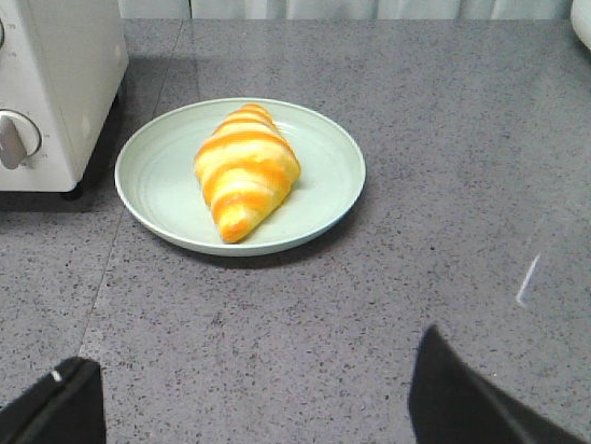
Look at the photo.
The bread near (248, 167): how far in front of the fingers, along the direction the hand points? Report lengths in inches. 11.3 in.
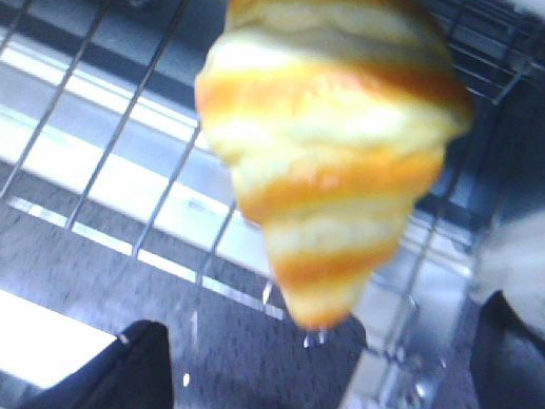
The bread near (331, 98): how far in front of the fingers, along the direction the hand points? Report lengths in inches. 1.6 in.
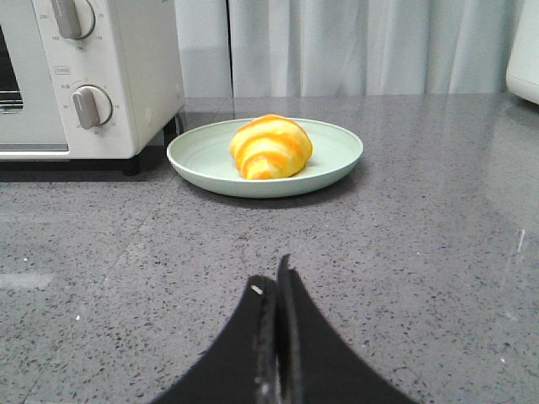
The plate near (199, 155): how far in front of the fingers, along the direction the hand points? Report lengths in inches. 13.4 in.
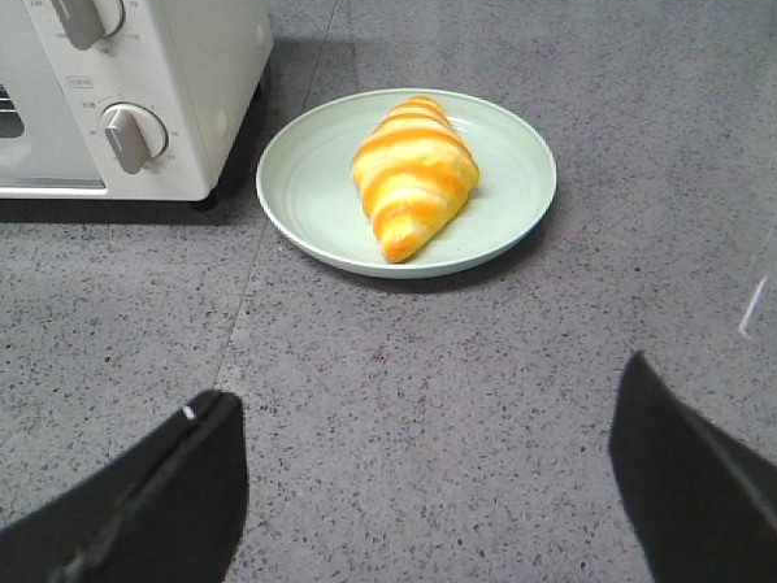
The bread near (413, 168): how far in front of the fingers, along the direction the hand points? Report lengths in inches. 11.4 in.
